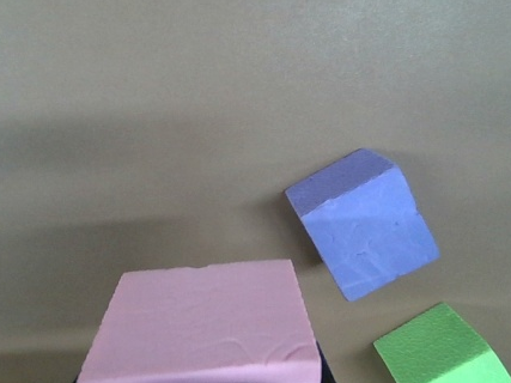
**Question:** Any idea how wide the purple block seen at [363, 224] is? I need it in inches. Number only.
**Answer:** 2.3

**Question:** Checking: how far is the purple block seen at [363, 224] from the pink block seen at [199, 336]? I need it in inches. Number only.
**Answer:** 5.7

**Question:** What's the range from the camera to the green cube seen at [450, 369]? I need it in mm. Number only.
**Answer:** 274

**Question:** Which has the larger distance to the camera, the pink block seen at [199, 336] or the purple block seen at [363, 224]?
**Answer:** purple block

